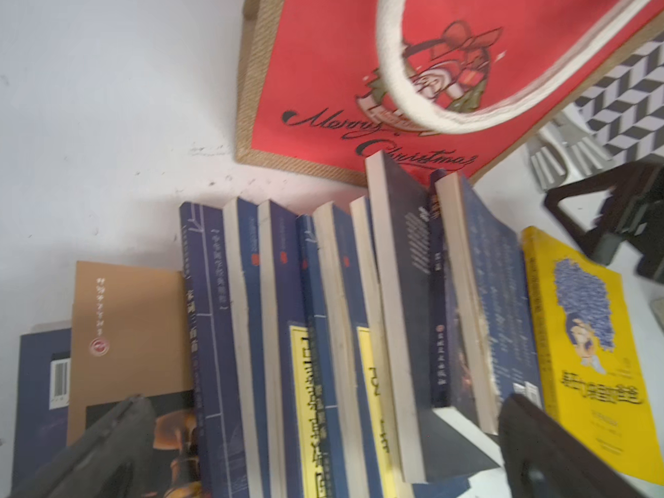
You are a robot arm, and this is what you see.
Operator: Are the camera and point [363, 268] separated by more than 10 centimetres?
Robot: yes
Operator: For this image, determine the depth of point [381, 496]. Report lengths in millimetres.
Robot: 207 millimetres
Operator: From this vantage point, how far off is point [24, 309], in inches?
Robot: 7.8 inches
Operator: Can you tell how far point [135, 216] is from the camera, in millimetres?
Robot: 251 millimetres
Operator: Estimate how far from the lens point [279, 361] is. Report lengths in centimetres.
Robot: 20.4 centimetres
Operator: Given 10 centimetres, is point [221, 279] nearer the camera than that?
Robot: no
